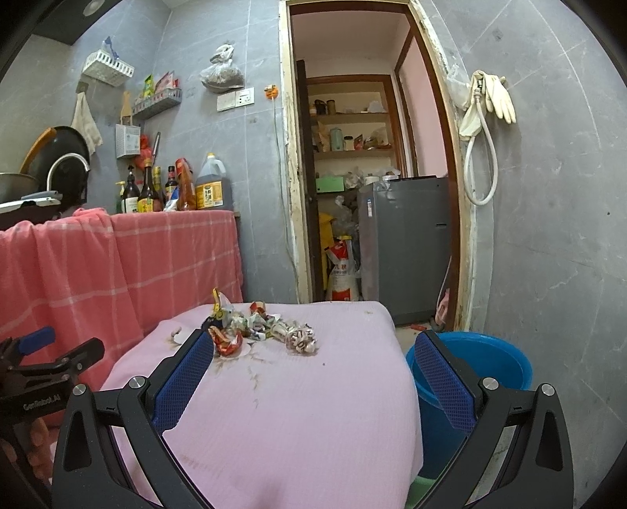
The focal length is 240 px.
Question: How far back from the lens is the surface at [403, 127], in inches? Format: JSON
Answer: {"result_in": 71.1}

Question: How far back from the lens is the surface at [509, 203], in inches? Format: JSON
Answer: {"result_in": 26.0}

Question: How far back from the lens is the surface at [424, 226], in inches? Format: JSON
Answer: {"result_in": 47.3}

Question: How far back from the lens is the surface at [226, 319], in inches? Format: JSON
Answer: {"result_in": 14.8}

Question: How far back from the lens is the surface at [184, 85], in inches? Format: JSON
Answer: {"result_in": 32.0}

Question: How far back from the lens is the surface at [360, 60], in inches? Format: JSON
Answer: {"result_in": 67.7}

